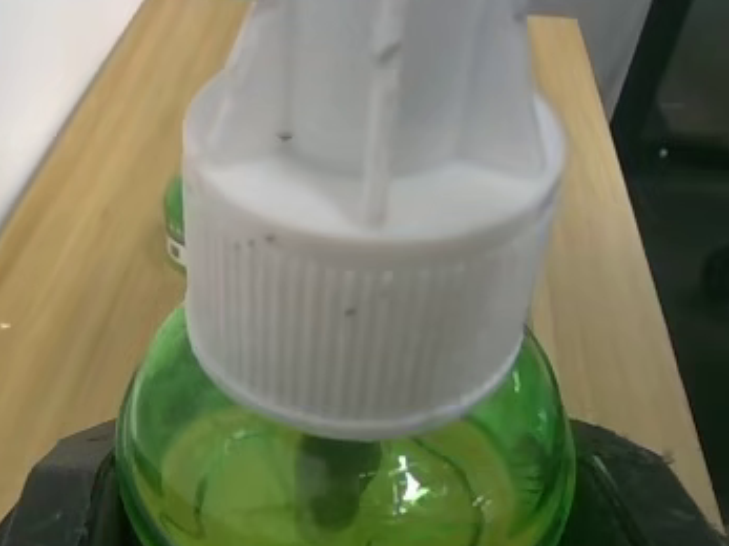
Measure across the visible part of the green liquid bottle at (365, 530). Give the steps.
True span ≈ 3.6 cm
Opposite edges: (129, 513), (552, 544)
Span in the image = sqrt((552 - 129)^2 + (544 - 513)^2) = 424 px
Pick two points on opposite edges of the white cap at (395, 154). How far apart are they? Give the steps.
True span ≈ 2.6 cm
Opposite edges: (185, 154), (564, 154)
Span in the image = 564 - 185 = 379 px
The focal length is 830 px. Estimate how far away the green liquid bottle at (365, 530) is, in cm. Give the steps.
Distance = focal length * true span / span in the image = 830 * 3.6 / 424 = 7.0 cm
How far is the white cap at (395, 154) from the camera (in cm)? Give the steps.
Distance = focal length * true span / span in the image = 830 * 2.6 / 379 = 5.7 cm
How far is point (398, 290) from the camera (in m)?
0.054
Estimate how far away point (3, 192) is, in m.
0.388
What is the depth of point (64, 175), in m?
0.440
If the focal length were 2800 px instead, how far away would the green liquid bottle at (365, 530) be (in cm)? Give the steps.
Distance = focal length * true span / span in the image = 2800 * 3.6 / 424 = 23.8 cm
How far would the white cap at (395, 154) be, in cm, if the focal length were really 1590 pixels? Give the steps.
Distance = focal length * true span / span in the image = 1590 * 2.6 / 379 = 10.9 cm
